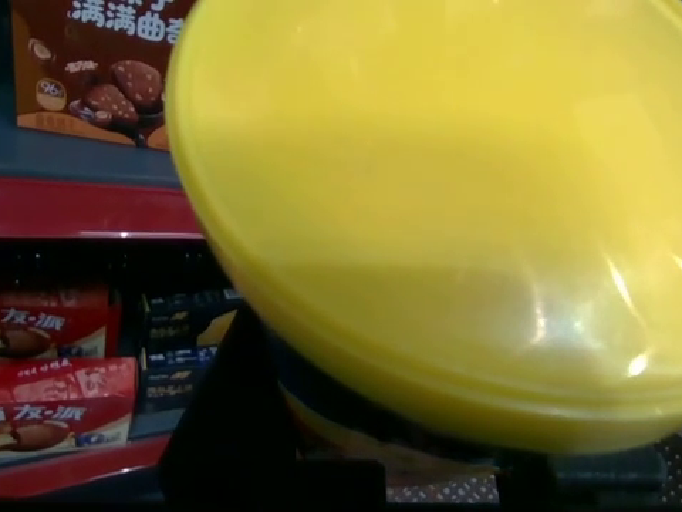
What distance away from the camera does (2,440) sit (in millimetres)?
534

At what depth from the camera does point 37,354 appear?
638 mm

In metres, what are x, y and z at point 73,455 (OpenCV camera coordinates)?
(-0.331, 0.248, 0.587)

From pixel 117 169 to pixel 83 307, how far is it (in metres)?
0.333

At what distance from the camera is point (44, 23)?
1.006ft

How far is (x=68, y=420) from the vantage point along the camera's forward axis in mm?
548

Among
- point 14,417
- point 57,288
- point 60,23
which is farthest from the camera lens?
point 57,288

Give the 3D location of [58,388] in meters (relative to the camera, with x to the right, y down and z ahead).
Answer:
(-0.312, 0.147, 0.526)

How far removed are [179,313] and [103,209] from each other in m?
0.378

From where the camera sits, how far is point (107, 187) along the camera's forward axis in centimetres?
34.2

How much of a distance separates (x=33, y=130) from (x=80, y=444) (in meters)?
0.408

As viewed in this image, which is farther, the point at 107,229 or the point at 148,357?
the point at 148,357

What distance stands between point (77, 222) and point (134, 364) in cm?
30.1

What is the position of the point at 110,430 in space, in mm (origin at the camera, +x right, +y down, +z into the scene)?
(-285, 215, 585)

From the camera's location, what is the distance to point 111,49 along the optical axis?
1.077 ft

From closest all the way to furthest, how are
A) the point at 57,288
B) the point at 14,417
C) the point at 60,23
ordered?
the point at 60,23 → the point at 14,417 → the point at 57,288

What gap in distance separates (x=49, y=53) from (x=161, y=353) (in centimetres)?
40.7

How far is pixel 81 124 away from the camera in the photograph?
0.356 m

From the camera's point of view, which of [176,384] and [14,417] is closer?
[14,417]

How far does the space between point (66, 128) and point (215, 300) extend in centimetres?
40.4

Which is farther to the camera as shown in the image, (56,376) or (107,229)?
(56,376)

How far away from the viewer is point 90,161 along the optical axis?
351 mm

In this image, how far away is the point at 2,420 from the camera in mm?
512
